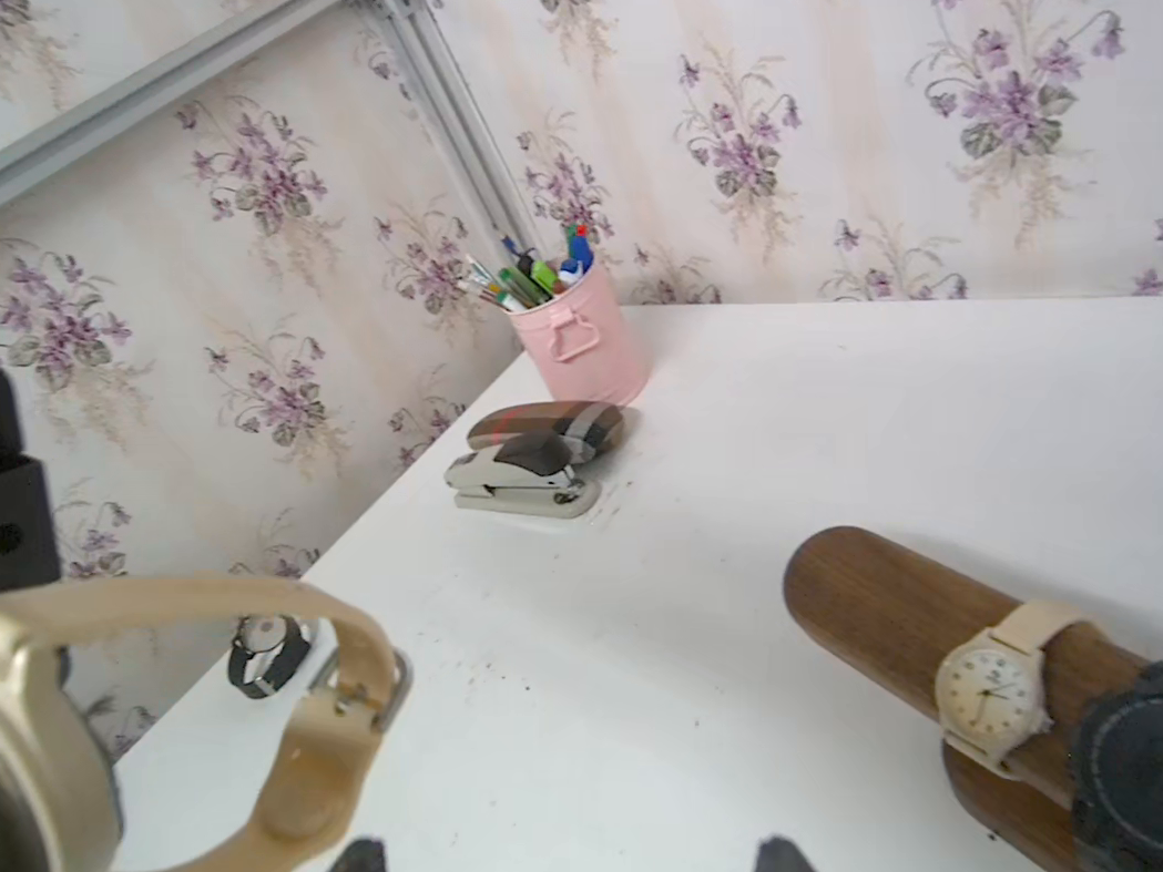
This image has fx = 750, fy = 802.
In a per-half count of items, which half's total, left or right, does the cream-strapped watch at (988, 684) not add to? Left
Suppose the image is cut in two down the middle and only the left piece is saved. Is the cream-strapped watch in the saved piece? No
